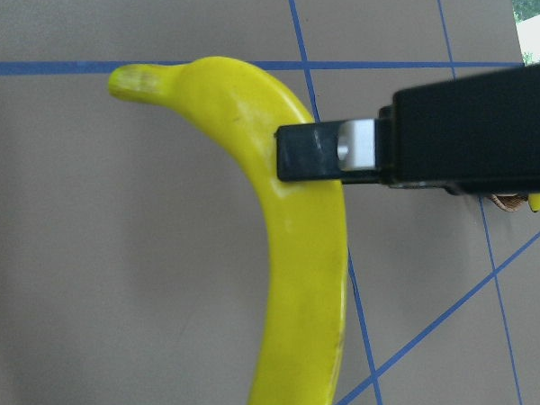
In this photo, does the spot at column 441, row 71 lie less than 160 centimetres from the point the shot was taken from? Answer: Yes
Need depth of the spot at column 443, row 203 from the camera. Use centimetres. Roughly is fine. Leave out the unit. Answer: 69
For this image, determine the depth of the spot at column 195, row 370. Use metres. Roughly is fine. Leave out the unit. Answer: 0.37
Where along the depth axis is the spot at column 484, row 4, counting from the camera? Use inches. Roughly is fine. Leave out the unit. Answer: 35
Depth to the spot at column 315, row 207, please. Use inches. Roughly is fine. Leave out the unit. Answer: 6
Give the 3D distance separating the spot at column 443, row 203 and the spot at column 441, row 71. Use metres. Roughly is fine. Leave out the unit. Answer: 0.24
